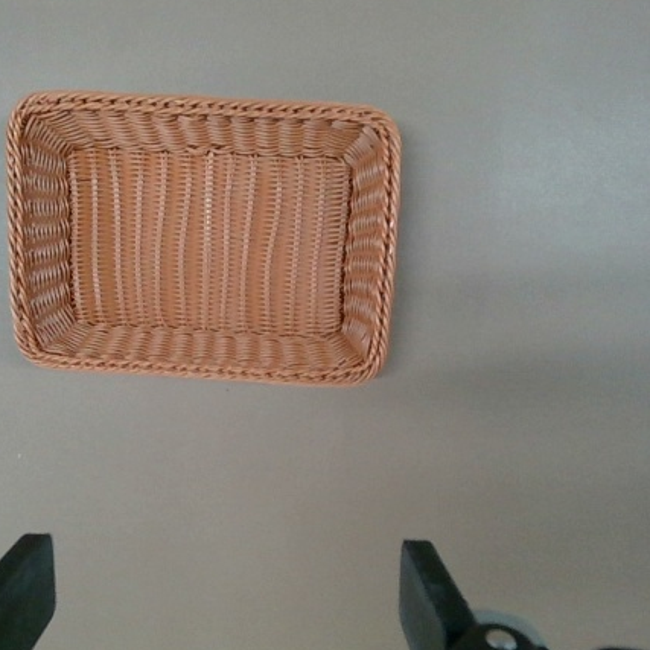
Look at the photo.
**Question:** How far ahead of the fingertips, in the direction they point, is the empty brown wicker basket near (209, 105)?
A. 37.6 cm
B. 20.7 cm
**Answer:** A. 37.6 cm

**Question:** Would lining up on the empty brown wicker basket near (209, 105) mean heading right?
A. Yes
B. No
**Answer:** B. No

